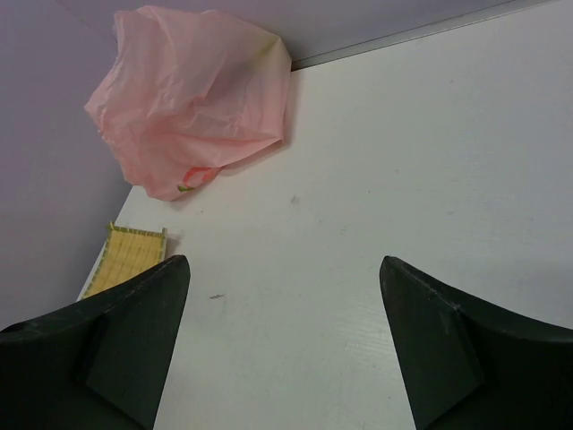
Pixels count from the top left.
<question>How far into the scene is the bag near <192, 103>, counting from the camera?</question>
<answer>about 53 cm</answer>
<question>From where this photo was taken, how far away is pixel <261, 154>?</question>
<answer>about 57 cm</answer>
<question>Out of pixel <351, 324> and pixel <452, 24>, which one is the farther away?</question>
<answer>pixel <452, 24></answer>
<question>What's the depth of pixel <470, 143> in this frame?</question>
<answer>about 37 cm</answer>
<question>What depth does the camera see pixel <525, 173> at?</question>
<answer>about 32 cm</answer>
